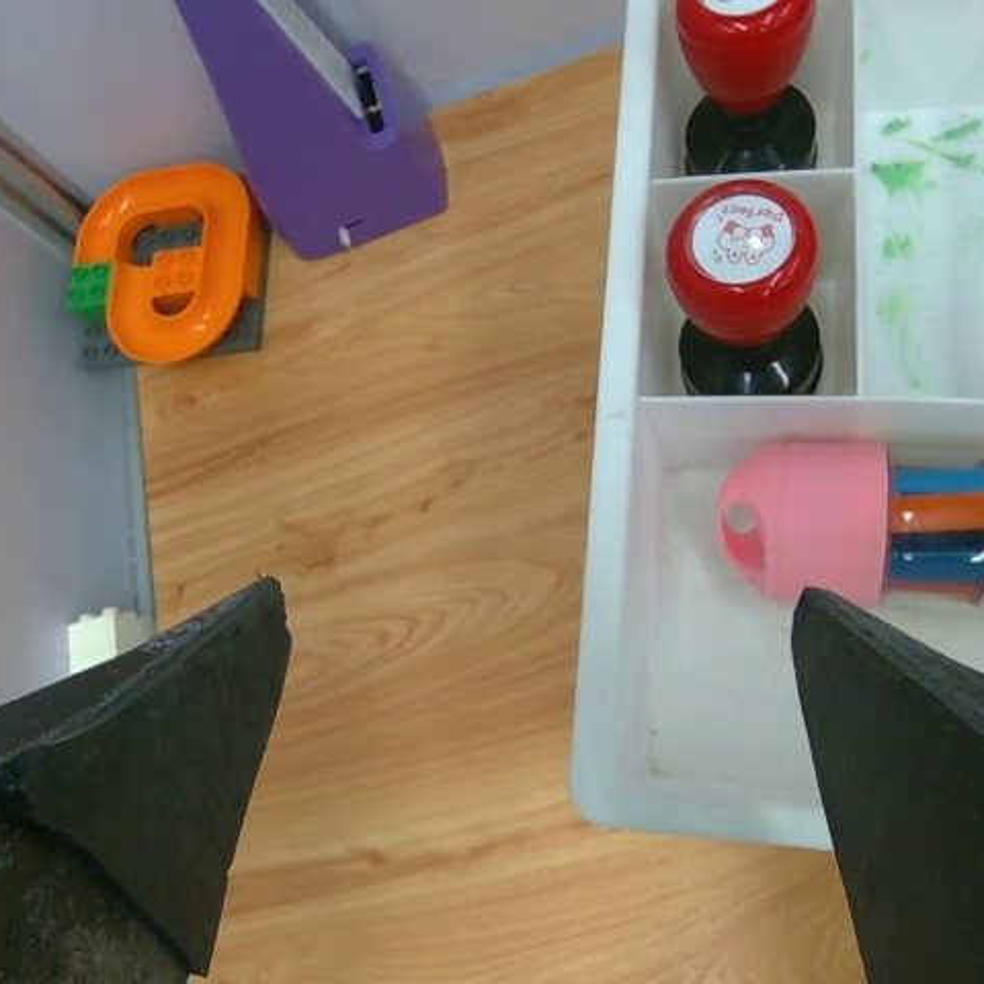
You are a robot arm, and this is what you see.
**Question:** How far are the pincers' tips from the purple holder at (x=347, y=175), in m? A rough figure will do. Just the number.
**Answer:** 0.44

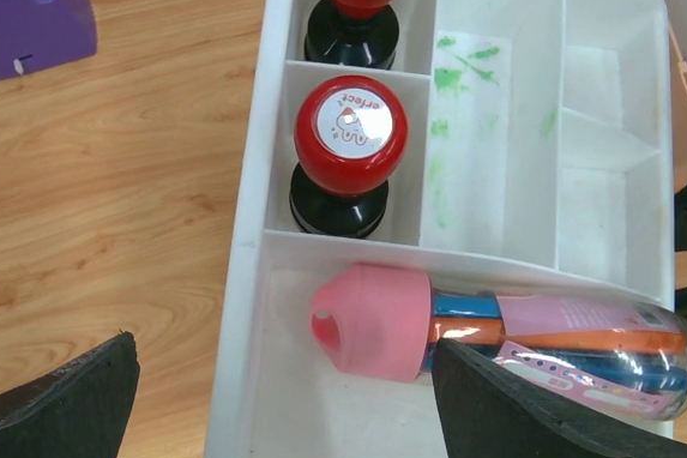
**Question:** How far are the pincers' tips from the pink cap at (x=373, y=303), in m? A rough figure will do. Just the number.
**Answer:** 0.04

